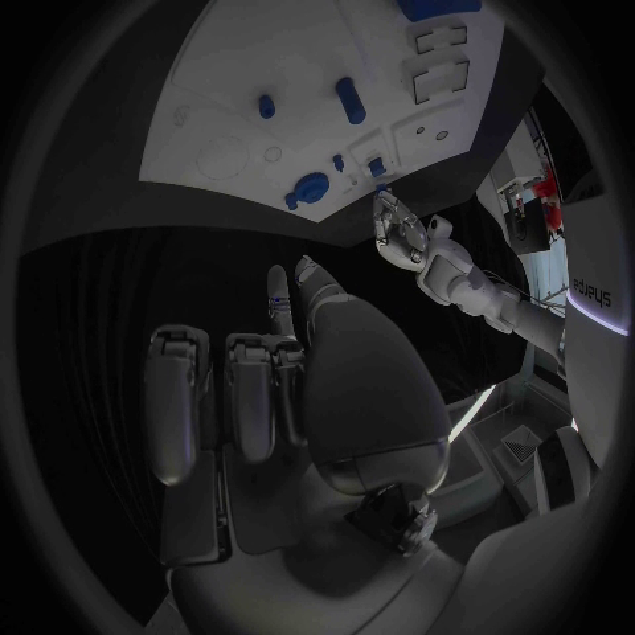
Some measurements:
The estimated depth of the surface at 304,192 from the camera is 0.266 m.
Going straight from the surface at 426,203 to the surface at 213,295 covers 0.903 m.
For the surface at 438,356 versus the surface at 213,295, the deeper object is the surface at 438,356.
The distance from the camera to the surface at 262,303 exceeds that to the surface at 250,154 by 0.676 m.
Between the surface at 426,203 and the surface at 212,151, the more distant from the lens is the surface at 426,203.
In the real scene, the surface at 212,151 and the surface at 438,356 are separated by 1.338 m, point to point.
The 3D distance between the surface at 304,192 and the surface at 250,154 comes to 0.112 m.
